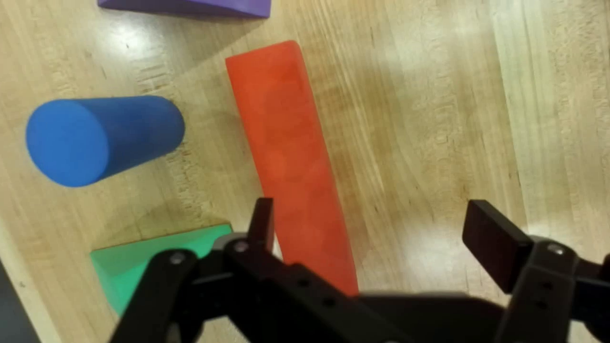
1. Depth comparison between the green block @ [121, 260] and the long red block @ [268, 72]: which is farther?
green block
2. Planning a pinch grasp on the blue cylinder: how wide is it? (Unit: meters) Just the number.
0.037
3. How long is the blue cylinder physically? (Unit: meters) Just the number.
0.083
